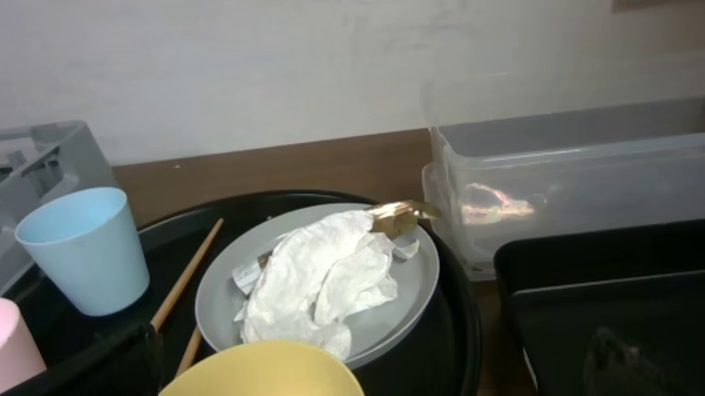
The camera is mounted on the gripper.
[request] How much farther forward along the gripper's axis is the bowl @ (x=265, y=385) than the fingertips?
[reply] roughly 11.4 cm
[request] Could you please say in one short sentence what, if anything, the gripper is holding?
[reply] The gripper does not appear to be holding anything.
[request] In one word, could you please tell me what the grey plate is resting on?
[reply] Tray
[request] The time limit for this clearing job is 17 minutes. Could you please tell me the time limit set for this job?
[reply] 17 minutes
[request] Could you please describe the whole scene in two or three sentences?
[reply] A round black tray on a brown surface holds a grey plate with crumpled white tissue and a shiny gold item on it, along with wooden sticks. A light blue cup, part of a pink cup and a yellow bowl are nearby. A clear plastic container and a black rectangular tray are on the right, and a grey crate is on the left, all in front of a pale wall.
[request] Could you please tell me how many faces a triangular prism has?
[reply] Five faces
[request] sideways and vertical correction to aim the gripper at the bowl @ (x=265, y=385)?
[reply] left: 6.2 cm, down: 14.3 cm
